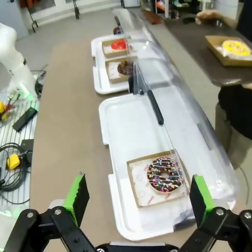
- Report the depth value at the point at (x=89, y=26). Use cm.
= 311.8
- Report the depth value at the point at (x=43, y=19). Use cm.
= 355.2
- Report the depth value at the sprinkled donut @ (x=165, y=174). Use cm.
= 45.7
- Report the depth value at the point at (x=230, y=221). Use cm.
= 8.7
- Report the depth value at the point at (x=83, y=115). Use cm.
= 66.0
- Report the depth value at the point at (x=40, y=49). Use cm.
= 286.5
